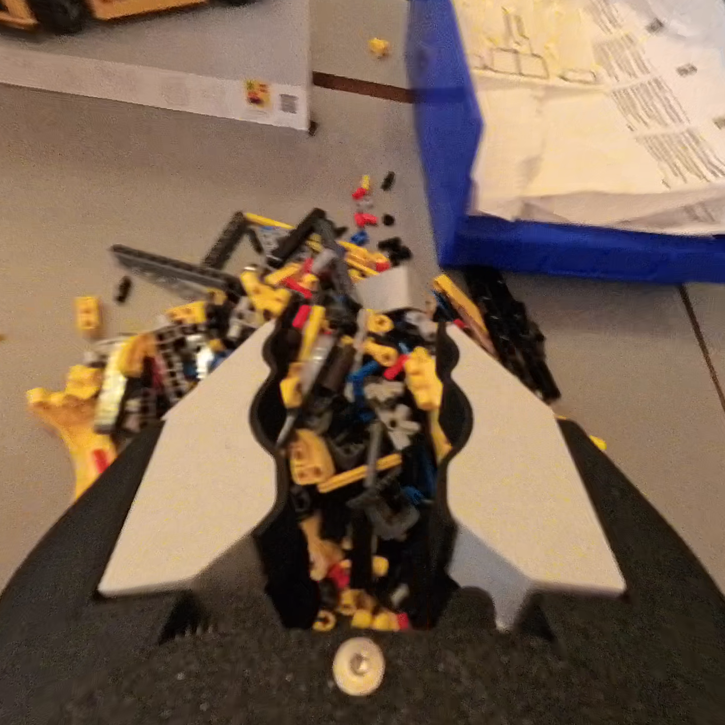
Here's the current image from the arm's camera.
Query: Could you work out the distance between the spot at 321,334 and the spot at 19,177, in m?
Result: 0.232 metres.
Query: Camera distance of the spot at 19,177, in m?
Result: 0.271 metres.
Query: Could you work out the distance between the spot at 632,220 and the spot at 356,600, in m?
Result: 0.263 metres.
Query: Determine the distance from the spot at 426,404 to the spot at 637,101. [m]
Result: 0.272 metres.
